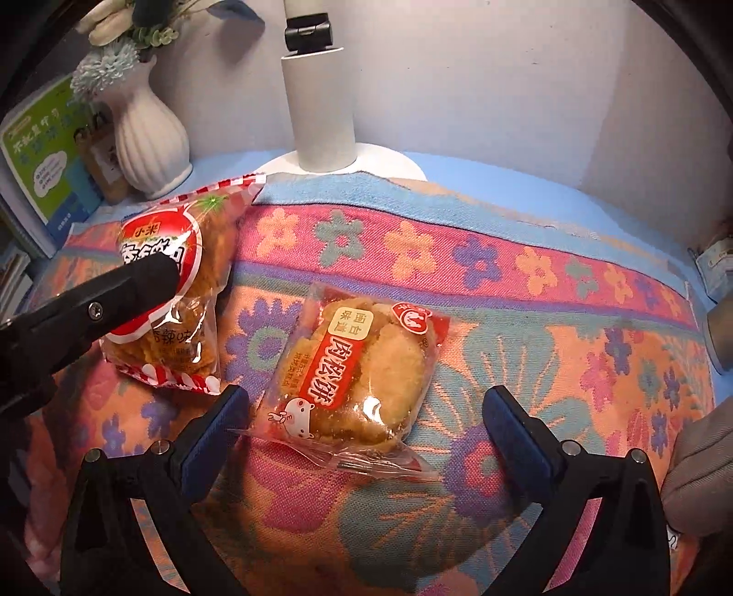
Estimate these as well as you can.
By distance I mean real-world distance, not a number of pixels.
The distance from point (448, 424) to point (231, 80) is 35.9 centimetres.
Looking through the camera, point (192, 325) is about 10.7 centimetres away.
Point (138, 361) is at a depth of 10.2 centimetres.
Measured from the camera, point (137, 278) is 7.3 centimetres away.
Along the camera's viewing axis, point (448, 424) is 10.6 centimetres out.
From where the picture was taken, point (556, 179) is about 22.3 centimetres away.
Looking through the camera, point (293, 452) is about 10.5 centimetres away.
